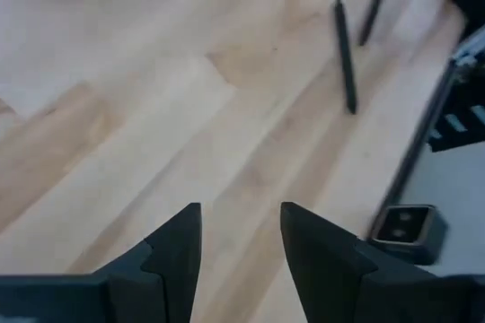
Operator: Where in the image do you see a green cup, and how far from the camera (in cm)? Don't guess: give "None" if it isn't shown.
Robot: None
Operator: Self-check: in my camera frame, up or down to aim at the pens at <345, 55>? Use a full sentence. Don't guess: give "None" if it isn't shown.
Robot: To aim directly at the pens at <345, 55>, the end effector must shift, in its own camera frame, up.
